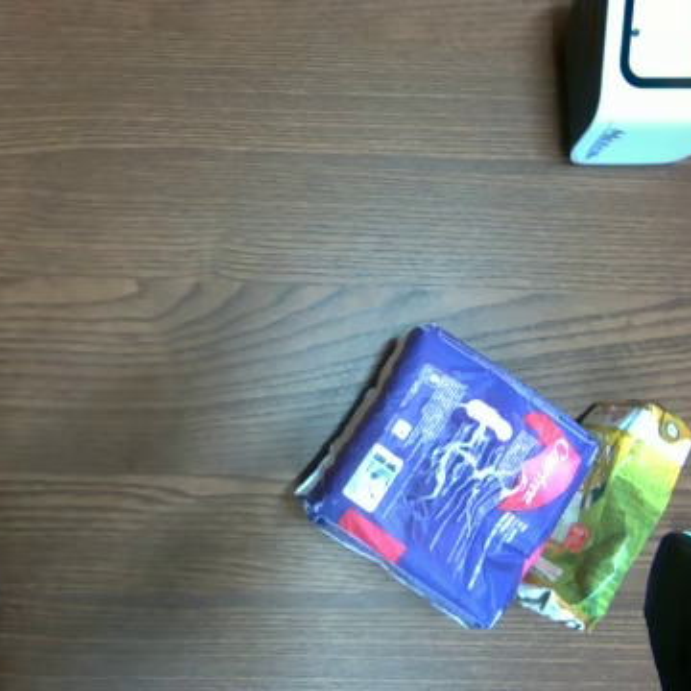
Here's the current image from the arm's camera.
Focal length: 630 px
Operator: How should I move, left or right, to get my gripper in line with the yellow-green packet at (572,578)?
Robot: The answer is right.
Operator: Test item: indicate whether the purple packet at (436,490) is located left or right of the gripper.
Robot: Easy: right.
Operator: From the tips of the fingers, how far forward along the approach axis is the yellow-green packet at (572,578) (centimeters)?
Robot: About 18.1 cm, forward only.
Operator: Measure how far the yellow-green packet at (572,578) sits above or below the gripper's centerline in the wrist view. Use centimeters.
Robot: Roughly 19.3 cm down.
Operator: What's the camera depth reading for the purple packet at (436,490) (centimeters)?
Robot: It's about 33.7 cm away.
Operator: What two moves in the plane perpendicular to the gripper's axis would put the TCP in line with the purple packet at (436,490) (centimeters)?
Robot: It's 6.8 cm right and 14.5 cm down in the gripper's frame.
